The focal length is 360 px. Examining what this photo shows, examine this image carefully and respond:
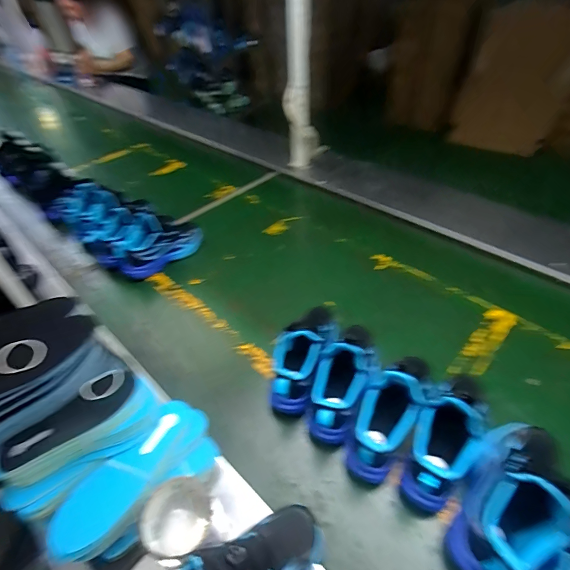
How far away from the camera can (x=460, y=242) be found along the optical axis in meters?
0.919

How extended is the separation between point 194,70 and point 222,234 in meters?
1.971

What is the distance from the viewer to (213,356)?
0.719 meters

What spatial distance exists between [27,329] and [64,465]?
7.61 inches

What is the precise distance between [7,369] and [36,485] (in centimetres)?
14.9

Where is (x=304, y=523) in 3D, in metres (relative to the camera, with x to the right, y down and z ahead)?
(0.024, 0.299, 0.445)

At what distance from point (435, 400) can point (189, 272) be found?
24.79 inches

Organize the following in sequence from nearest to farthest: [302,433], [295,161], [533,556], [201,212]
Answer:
[533,556] < [302,433] < [201,212] < [295,161]

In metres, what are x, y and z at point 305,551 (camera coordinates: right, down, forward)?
(0.025, 0.321, 0.428)

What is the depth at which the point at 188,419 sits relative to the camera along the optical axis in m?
0.516

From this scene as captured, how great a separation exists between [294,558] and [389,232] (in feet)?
2.538

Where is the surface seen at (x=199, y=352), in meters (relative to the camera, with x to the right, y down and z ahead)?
(-0.173, 0.137, 0.720)

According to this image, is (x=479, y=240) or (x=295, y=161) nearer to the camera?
(x=479, y=240)

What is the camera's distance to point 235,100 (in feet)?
7.079

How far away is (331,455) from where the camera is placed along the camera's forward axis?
58.5 centimetres

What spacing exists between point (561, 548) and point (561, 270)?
2.106 ft

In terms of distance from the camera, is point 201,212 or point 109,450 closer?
point 109,450

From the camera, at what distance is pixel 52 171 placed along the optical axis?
1.177 m

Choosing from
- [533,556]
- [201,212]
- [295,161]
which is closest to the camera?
[533,556]

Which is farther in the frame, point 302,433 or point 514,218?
point 514,218

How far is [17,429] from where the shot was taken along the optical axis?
44.3 centimetres

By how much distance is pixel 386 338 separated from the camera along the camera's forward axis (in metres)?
0.721

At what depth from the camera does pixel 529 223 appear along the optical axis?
903mm
